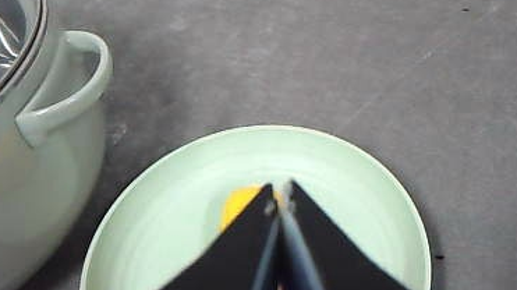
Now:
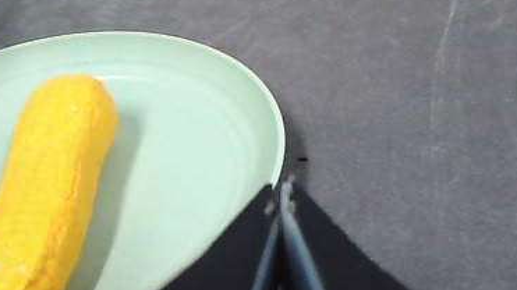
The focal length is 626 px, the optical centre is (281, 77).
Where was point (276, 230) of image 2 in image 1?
on the gripper
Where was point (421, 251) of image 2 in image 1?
out of view
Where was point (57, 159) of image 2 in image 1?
hidden
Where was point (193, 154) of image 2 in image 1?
hidden
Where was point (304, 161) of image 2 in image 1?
[441, 259]
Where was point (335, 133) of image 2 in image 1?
[466, 229]
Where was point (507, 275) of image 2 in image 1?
out of view
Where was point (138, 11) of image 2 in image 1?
[283, 80]
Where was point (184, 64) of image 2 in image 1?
[335, 159]
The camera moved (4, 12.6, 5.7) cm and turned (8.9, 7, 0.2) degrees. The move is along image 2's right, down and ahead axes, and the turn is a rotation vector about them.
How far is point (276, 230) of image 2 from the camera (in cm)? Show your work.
Match in image 1: it moves with the camera, so can't triangulate
Depth ≈ 10.9 cm
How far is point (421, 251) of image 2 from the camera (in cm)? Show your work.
Match in image 1: out of view, so can't triangulate
Depth ≈ 26.3 cm
